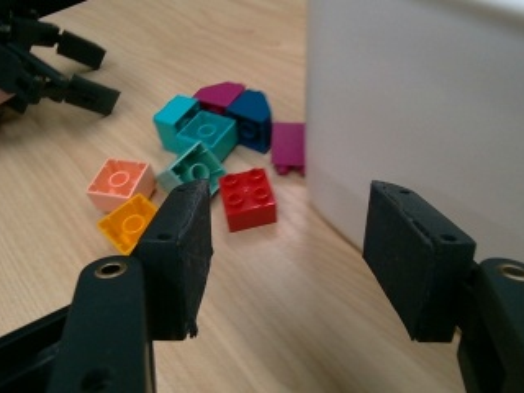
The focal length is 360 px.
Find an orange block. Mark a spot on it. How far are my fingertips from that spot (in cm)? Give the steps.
Where the fingertips would meet: pixel (287, 217), depth ≈ 11.2 cm
Orange block: pixel (123, 225), depth ≈ 20.8 cm
Forward = object depth − fingertip depth = 20.8 − 11.2 = 9.6 cm
Right of the fingertips ≈ -8.8 cm
Down from the fingertips ≈ 1.0 cm
Straight-line distance = √(forward² + right² + down²) = √(9.6² + (-8.8)² + 1.0²) = 13.1 cm
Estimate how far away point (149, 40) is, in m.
0.399
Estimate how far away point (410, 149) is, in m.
0.126
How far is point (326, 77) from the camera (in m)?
0.141
